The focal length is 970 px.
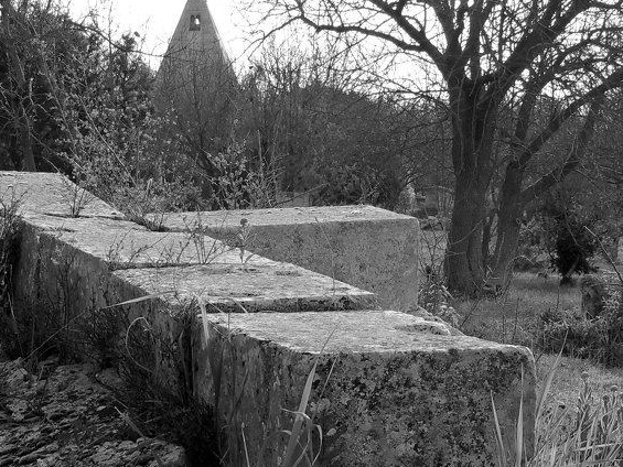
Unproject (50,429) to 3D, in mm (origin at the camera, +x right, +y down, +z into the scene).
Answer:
(-763, 572, 2768)

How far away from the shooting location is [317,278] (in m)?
3.12

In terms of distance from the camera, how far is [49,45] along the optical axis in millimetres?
12523

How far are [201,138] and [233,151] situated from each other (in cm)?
1154

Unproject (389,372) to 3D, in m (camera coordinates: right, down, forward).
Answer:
(0.16, 0.28, 1.97)

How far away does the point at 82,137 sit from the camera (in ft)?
17.4

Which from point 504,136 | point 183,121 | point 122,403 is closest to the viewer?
point 122,403

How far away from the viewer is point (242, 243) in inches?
138

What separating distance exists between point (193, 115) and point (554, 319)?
31.0 feet

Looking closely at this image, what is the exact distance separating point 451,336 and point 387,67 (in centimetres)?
1251

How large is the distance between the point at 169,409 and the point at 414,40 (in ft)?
42.3

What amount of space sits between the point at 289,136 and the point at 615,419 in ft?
46.7

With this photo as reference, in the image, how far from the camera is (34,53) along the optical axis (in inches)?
478

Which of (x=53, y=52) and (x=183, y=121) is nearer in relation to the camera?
(x=53, y=52)

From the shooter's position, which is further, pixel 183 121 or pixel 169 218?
pixel 183 121

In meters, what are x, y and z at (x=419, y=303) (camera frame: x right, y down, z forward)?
(0.68, 0.45, 6.26)

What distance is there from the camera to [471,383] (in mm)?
2007

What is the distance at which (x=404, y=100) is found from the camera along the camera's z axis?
47.9 ft

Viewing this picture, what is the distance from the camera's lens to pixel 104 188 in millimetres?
5501

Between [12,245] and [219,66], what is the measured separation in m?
16.7

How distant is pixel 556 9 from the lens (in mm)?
13516

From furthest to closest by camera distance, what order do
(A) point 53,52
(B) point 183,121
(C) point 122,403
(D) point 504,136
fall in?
(B) point 183,121, (D) point 504,136, (A) point 53,52, (C) point 122,403
